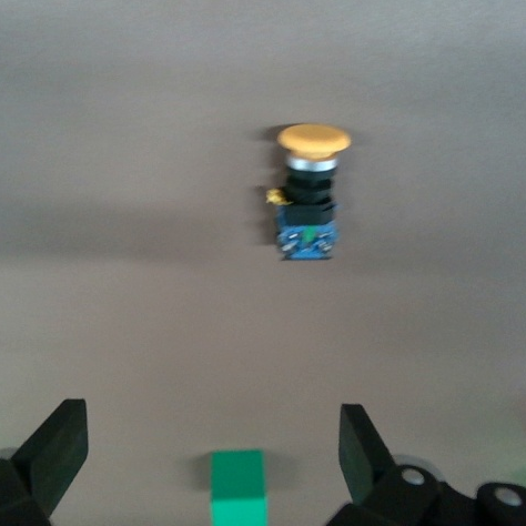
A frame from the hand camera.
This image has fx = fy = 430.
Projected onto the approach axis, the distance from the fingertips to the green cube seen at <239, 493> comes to 19.7 cm.
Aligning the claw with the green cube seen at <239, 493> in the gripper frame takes 0.8 cm to the right and 15.6 cm down.
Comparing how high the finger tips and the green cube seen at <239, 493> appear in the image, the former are higher.
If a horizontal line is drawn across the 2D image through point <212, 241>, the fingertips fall below it.
